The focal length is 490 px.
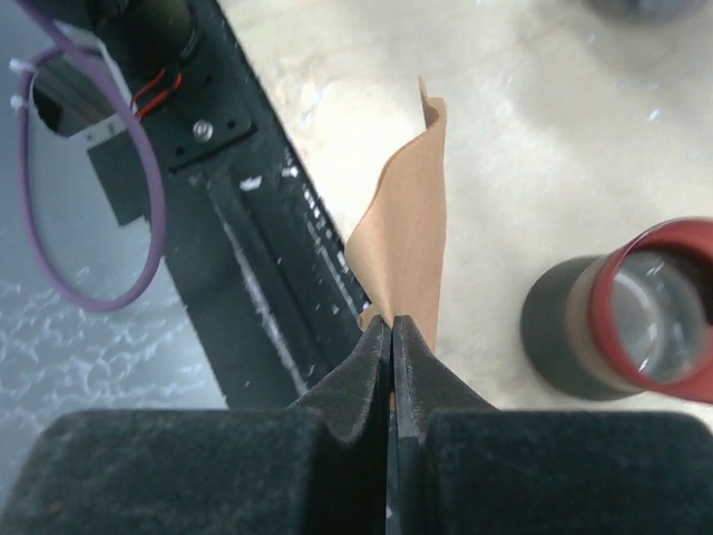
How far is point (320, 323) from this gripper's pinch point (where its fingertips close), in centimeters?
17.5

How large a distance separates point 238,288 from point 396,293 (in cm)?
20.7

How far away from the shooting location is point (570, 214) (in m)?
0.314

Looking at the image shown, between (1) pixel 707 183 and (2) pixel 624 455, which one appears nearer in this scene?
(2) pixel 624 455

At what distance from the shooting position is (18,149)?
36.7 cm

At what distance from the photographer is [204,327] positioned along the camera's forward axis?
32.6 cm

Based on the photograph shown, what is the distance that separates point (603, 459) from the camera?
0.030 meters

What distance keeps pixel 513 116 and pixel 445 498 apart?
0.342 meters

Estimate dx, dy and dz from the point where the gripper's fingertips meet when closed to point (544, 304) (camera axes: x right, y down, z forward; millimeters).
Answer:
(101, 5, 131)

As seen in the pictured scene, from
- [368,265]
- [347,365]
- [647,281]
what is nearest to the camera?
[347,365]

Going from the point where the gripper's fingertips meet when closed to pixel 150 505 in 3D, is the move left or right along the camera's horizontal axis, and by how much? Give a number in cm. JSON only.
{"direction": "left", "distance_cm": 2.4}

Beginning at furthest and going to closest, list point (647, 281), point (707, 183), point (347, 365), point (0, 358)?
point (0, 358), point (707, 183), point (647, 281), point (347, 365)

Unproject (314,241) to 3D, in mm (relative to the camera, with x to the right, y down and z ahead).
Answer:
(-27, -18, 332)

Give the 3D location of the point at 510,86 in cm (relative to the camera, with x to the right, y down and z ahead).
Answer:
(11.0, -12.9, 33.7)

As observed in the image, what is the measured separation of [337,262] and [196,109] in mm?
150

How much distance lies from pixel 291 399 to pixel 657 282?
221 mm

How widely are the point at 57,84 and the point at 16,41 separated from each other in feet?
0.174

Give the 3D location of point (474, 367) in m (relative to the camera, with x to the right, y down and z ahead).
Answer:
(0.076, 0.064, 0.304)

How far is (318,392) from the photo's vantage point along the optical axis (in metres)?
0.088

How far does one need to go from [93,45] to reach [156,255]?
206mm

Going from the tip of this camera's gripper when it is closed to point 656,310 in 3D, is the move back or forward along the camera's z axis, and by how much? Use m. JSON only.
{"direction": "forward", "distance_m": 0.083}

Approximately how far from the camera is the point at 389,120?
0.344m

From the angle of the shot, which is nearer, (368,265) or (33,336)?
(368,265)

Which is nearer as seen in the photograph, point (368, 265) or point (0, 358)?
point (368, 265)

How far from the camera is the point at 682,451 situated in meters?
0.030

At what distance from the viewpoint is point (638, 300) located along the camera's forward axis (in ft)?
0.777

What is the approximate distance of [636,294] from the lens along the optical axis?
0.781 ft
